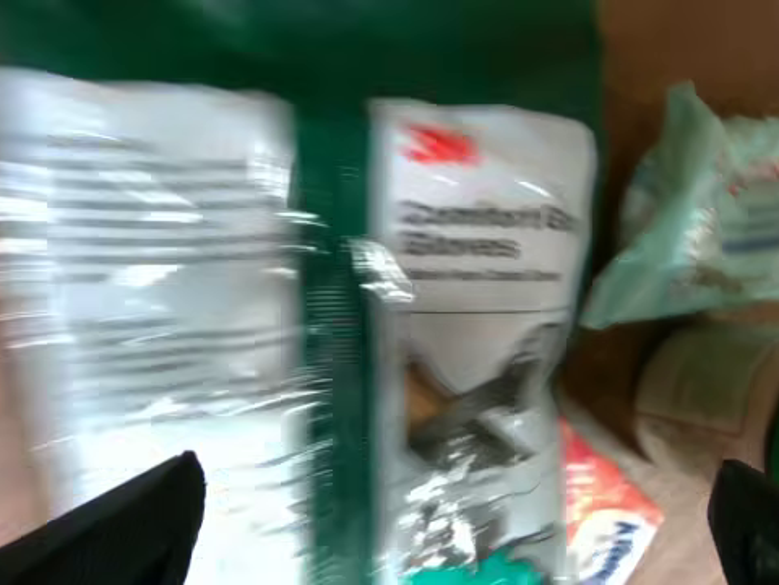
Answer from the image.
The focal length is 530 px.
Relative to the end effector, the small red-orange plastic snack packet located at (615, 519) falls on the right.
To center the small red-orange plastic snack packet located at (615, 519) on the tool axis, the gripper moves 58 millimeters to the right and 85 millimeters down.
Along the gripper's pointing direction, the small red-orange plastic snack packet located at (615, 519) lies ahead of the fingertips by 69 millimeters.
